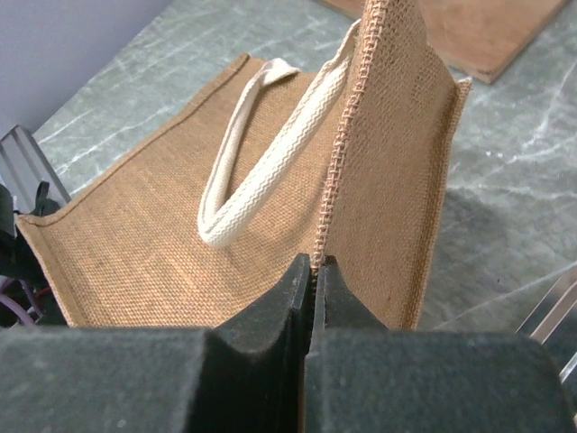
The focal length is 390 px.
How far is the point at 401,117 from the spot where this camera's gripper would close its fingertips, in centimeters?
6.6

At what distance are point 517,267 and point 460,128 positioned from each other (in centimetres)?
15.0

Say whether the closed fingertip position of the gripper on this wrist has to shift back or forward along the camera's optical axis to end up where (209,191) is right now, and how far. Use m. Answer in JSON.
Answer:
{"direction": "forward", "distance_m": 0.156}

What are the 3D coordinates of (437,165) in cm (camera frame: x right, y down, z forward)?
(7.9, -2.7, 20.0)

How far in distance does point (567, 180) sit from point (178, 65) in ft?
1.725

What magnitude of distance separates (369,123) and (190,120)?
0.292 m

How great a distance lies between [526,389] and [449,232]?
13.44 inches

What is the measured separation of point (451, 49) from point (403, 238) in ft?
1.031

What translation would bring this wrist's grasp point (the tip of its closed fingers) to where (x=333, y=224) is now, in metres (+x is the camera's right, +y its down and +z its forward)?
(0.004, -0.015, -0.020)

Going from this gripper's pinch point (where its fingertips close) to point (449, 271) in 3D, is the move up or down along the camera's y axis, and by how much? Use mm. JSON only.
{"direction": "down", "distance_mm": 30}

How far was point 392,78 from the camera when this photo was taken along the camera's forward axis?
5.27 inches

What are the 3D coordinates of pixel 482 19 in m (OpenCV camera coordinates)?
(0.213, -0.217, 0.405)

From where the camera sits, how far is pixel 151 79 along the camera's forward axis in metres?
0.604

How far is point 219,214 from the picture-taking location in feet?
0.698

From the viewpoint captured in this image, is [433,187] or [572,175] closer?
[433,187]

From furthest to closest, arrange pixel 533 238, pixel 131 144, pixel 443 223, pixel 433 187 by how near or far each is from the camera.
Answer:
pixel 131 144
pixel 443 223
pixel 533 238
pixel 433 187

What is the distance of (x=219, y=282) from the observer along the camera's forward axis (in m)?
0.262

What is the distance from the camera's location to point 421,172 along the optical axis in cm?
19.1

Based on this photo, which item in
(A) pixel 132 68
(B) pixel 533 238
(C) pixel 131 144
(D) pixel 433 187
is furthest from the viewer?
(A) pixel 132 68

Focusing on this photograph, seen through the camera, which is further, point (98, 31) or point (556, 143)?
point (98, 31)

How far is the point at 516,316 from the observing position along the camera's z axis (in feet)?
0.976

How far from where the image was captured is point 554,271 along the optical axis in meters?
0.298

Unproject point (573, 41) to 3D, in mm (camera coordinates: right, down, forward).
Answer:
(290, -178, 365)

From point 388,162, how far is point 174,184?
0.752 ft

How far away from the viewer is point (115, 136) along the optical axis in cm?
58.2

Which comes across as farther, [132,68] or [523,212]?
[132,68]

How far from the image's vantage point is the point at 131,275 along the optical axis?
11.70 inches
